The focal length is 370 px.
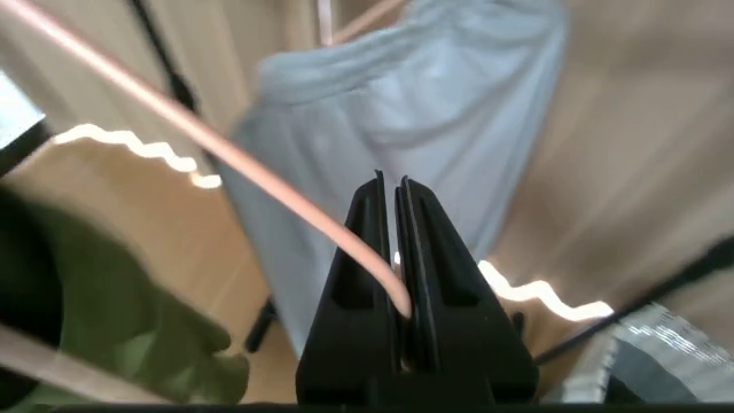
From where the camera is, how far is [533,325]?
3.774 ft

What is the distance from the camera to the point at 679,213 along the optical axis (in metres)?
0.715

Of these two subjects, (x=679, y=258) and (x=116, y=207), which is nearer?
(x=679, y=258)

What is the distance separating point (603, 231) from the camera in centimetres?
86.0

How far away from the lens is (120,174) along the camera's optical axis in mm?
1592

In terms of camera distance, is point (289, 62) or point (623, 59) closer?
point (289, 62)

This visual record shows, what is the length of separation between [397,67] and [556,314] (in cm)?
110.3

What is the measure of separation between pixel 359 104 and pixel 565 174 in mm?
622

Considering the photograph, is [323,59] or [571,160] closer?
[323,59]

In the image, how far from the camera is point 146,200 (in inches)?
62.95

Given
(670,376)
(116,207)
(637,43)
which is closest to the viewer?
(637,43)

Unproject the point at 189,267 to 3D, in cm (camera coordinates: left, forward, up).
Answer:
(69.2, 147.3, -23.7)

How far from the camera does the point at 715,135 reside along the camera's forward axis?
589 mm

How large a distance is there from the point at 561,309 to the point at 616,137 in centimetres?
69.7

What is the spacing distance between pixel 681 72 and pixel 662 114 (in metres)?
0.074

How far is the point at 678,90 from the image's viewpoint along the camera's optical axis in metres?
0.563

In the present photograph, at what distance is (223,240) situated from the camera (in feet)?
5.027

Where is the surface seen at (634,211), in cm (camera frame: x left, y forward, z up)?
(-56.4, 76.9, -0.7)

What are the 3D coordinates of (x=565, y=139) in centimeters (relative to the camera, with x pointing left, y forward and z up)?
(-39.2, 72.0, 13.4)

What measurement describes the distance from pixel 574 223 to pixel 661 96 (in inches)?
15.03

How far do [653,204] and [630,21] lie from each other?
0.392m

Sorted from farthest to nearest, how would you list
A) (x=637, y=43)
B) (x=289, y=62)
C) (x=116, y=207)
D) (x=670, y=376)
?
(x=116, y=207), (x=670, y=376), (x=637, y=43), (x=289, y=62)

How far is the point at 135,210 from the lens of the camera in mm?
1578
